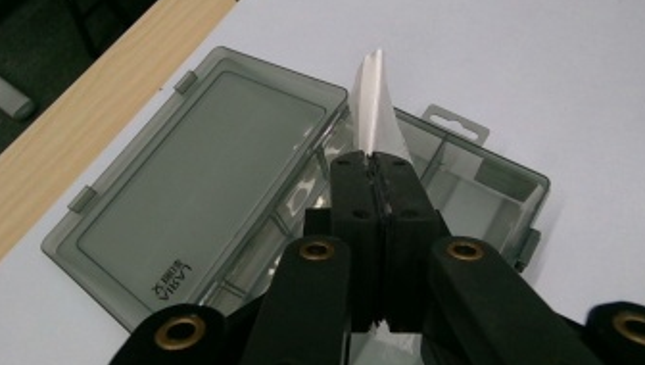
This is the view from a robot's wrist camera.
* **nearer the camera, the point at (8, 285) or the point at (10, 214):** The point at (8, 285).
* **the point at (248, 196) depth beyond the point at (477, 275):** 0.222 m.
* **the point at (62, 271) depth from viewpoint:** 0.291 m.
